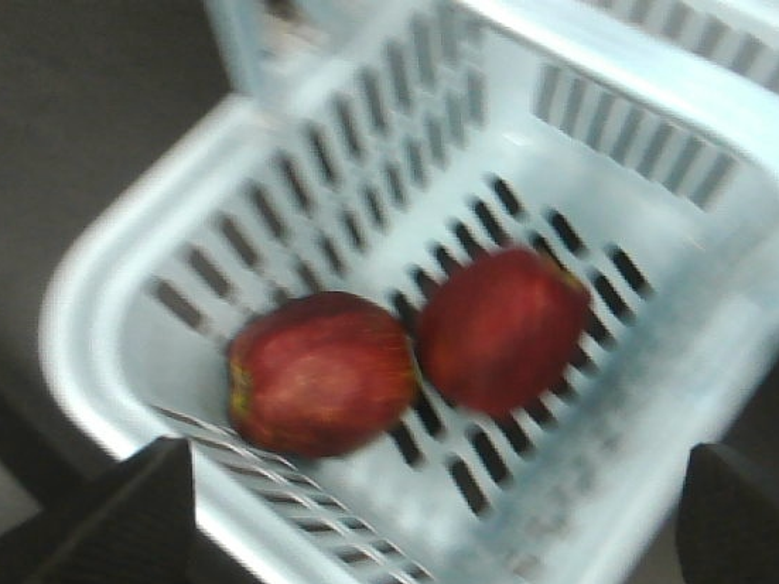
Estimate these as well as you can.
true width of the dark red apple at pixel (321, 374)	0.077 m
